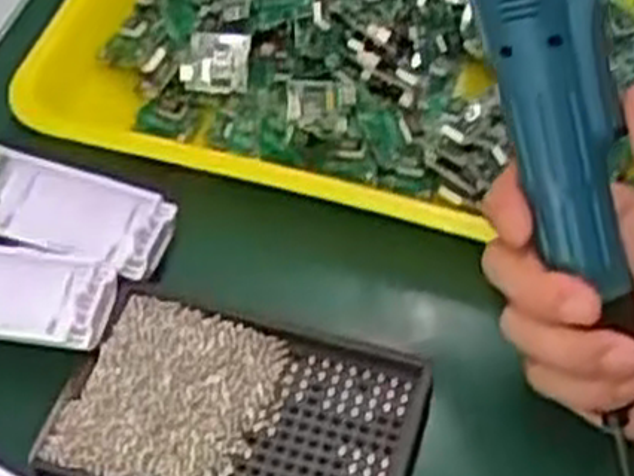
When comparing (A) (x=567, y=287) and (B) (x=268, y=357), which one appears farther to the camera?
(B) (x=268, y=357)

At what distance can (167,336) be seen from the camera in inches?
18.38

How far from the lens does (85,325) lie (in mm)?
455

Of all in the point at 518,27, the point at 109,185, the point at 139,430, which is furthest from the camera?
the point at 109,185

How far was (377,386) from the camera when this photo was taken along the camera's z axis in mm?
463

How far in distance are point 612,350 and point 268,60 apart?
245mm

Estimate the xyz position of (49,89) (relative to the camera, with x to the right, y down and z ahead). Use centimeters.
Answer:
(-12.7, -7.1, 54.3)

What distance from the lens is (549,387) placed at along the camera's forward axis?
1.394ft

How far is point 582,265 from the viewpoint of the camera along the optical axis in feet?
1.332

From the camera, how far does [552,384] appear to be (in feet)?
1.391

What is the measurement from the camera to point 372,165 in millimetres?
530

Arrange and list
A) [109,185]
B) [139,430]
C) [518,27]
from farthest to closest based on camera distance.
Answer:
[109,185] → [139,430] → [518,27]

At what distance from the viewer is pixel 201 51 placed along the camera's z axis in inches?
22.09

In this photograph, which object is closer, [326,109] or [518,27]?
[518,27]

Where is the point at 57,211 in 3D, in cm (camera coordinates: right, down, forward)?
(-11.5, -1.2, 50.7)

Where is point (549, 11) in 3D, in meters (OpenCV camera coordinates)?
(0.082, -0.080, 0.395)

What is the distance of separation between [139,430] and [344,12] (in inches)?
9.76

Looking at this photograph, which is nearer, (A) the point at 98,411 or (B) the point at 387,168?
(A) the point at 98,411

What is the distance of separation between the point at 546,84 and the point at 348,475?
0.554ft

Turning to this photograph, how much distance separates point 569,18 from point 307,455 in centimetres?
19.6

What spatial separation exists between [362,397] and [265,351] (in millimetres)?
44

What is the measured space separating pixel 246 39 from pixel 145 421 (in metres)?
0.209

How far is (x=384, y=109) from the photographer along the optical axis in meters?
0.541
